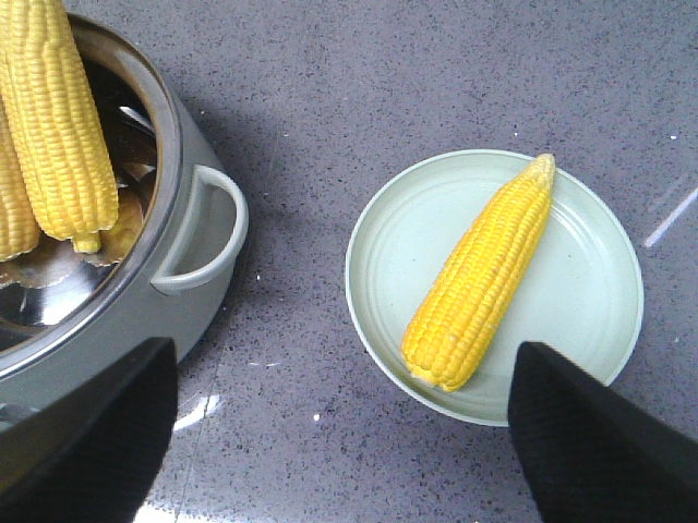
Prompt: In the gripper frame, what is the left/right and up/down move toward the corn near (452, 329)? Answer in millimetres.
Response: 66 to the right; 99 down

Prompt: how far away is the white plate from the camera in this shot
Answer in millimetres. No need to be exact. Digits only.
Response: 383

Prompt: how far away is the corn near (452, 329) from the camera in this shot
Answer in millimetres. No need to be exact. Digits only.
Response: 337

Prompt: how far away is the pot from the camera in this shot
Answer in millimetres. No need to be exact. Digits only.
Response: 288

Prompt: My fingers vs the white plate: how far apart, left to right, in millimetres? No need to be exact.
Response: 163 to the right

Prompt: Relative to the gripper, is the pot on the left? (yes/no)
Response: yes

